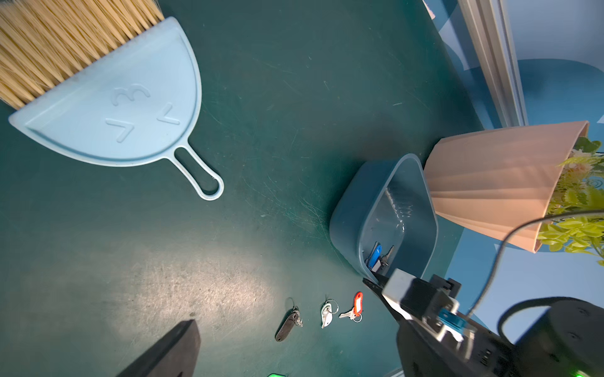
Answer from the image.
Input: How far do the fingertips need to slide left or right to match up with the pale blue dustpan near (114, 114)?
Output: Left 13.3 centimeters
Input: How far forward until the jaws are level with the storage box near (346, 212)?
Output: Roughly 18.1 centimeters
Input: left or right for the brush near (49, 42)
Output: Left
Input: Tell me whether the brush near (49, 42) is above or below the gripper axis in the wrist view, and how far.
Output: Up 11.1 centimeters
Input: what's the side-to-side gap from the fingers to the storage box near (346, 212)
Output: Right 6.4 centimeters
